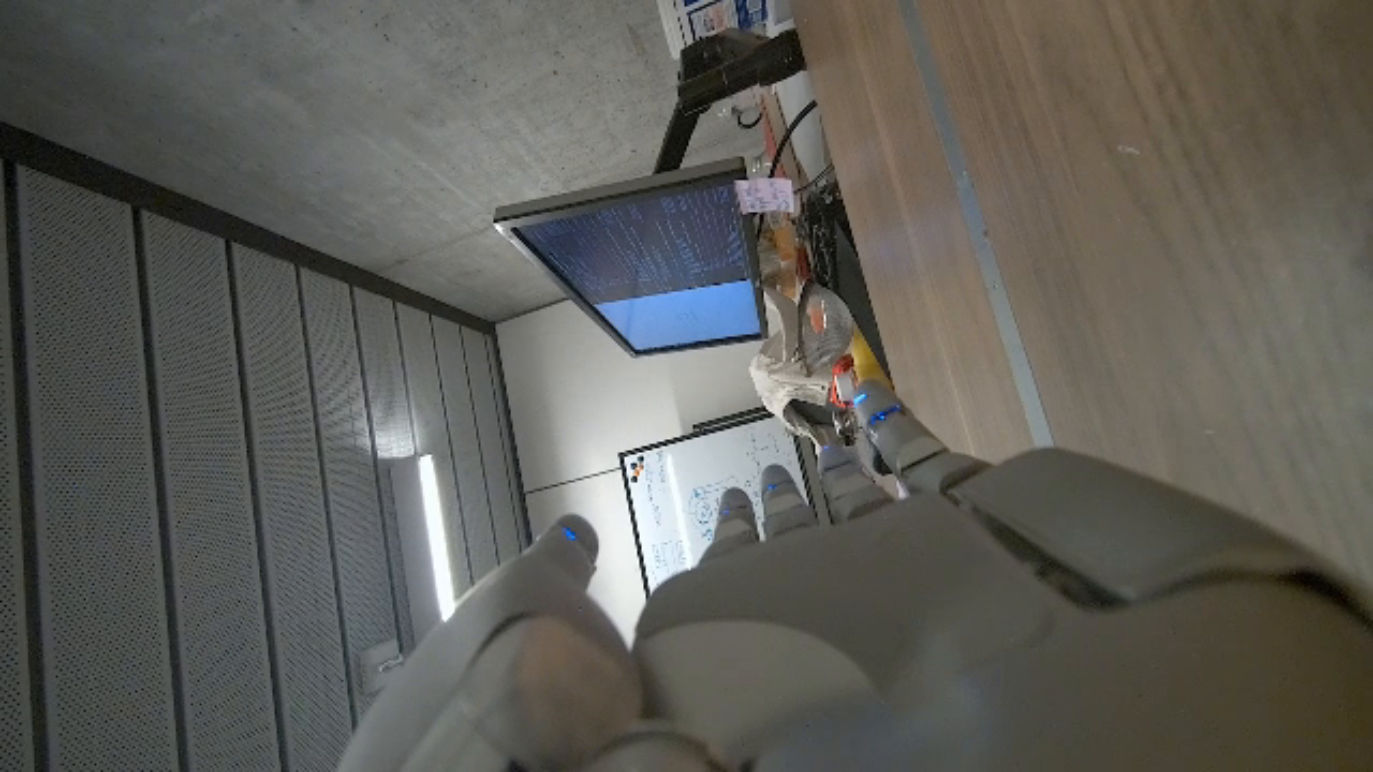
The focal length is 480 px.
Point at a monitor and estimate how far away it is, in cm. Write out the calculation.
Pixel: (640, 245)
Opposite edges: (551, 276), (753, 248)
Size in pixels = √((753 − 551)² + (276 − 248)²) = 204 px
True size ≈ 36.1 cm
Depth = focal length × true size ÷ size in pixels = 480 × 36.1 ÷ 204 = 84.9 cm
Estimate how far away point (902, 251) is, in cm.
37.4
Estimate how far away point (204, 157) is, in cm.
119.3
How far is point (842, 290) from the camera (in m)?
0.704
